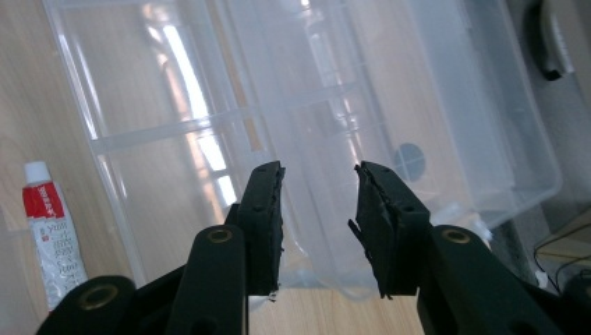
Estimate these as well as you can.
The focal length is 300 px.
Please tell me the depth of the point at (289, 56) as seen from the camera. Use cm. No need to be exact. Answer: 34 centimetres
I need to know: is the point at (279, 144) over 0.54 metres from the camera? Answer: no
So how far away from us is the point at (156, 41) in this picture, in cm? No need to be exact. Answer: 29 centimetres
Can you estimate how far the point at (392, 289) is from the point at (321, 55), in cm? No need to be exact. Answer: 32 centimetres
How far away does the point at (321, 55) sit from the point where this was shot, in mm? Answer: 353 millimetres
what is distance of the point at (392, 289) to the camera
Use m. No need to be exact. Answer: 0.08 metres
